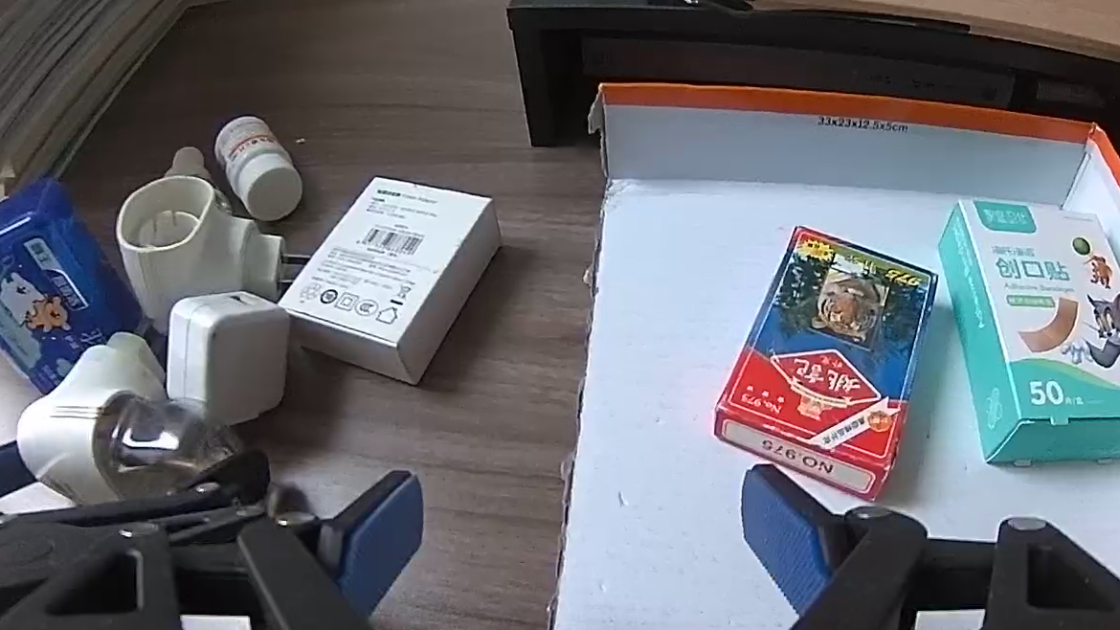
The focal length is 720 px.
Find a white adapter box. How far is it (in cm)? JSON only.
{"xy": [388, 281], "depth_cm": 24.6}
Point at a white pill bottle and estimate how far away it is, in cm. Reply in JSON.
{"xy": [260, 172], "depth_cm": 29.2}
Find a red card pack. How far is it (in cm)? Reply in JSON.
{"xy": [818, 389], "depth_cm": 21.2}
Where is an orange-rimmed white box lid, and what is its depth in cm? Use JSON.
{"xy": [712, 172], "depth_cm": 29.7}
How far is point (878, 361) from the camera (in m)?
0.216
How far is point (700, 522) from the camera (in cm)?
20.9
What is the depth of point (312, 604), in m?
0.068
